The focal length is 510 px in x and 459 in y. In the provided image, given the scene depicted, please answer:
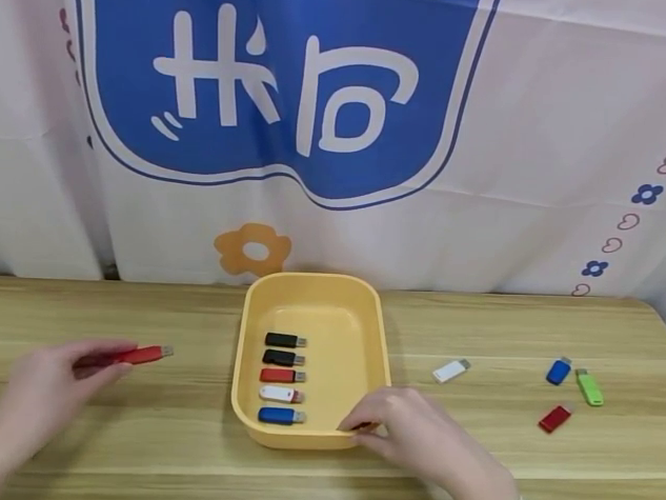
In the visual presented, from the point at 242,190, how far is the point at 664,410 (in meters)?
0.586

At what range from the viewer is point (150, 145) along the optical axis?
544mm

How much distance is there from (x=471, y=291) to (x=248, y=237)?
343mm

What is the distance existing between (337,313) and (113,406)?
0.288m

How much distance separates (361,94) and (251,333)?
0.334m

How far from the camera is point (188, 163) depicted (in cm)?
56.4

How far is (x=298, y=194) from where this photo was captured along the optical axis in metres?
0.617

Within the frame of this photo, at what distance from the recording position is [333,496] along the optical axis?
1.573ft

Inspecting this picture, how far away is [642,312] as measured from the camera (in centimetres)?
74.3

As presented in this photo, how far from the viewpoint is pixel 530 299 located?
749 millimetres

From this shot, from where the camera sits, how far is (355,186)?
24.02 inches

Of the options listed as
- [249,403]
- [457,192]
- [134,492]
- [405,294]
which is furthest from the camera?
[405,294]

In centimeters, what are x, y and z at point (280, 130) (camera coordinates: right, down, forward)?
(-5.7, -14.1, 55.7)

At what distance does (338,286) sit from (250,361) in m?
0.156

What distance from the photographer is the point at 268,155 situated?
58.5 centimetres

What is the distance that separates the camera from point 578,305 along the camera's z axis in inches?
29.30

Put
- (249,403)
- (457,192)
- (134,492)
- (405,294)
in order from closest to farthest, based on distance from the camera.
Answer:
(134,492) → (249,403) → (457,192) → (405,294)

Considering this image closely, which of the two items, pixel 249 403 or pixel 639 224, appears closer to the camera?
pixel 249 403

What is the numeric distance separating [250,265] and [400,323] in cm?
22.2

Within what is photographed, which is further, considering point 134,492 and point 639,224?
point 639,224

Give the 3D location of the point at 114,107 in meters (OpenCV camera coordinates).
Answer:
(-0.213, -0.154, 0.510)

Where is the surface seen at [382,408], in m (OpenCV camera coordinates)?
(0.043, 0.153, 0.428)
